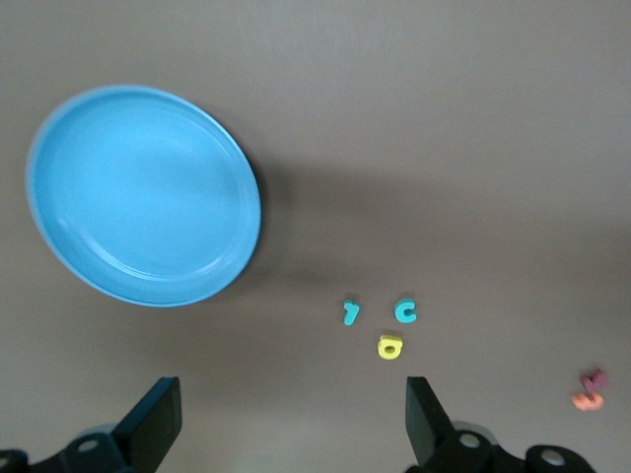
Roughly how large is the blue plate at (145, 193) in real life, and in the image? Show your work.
True size ~ 19.8 cm
Opposite edges: (45, 122), (242, 269)
Size in pixels = sqrt((242 - 45)**2 + (269 - 122)**2) = 246 px
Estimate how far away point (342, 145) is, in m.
0.341
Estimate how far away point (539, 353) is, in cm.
42.4
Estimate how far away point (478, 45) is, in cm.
31.3
